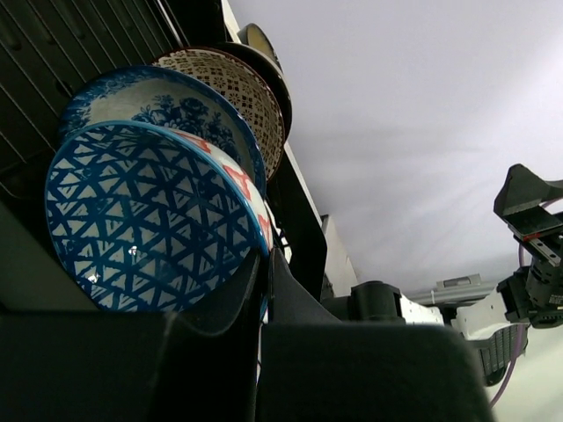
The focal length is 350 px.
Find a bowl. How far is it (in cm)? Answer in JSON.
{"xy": [149, 94], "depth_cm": 18.9}
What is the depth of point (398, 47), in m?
0.635
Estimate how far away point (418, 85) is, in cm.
66.0
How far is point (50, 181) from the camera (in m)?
0.169
